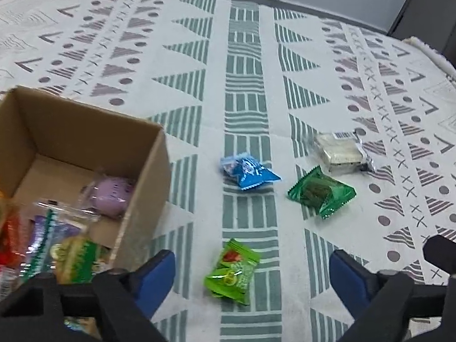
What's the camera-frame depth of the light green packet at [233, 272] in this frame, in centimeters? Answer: 27.9 centimeters
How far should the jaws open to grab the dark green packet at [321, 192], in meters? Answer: 0.056 meters
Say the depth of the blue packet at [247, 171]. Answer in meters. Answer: 0.334 meters
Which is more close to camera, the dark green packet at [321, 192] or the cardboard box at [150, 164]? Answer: the cardboard box
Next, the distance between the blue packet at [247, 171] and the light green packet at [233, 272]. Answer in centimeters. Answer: 10.4 centimeters
